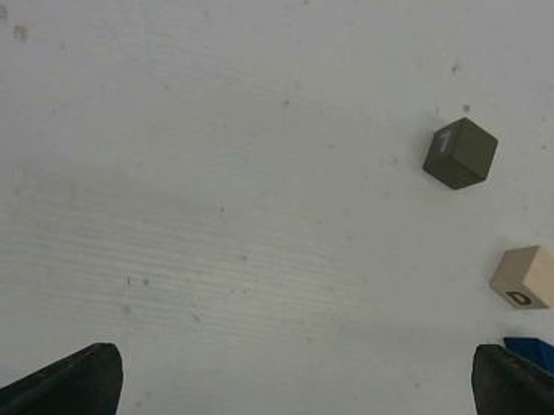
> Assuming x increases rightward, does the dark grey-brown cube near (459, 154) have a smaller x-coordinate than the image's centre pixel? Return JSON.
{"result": "no"}
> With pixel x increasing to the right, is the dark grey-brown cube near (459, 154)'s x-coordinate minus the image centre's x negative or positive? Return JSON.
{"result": "positive"}
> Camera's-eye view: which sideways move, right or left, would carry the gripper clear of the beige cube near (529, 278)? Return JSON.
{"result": "left"}
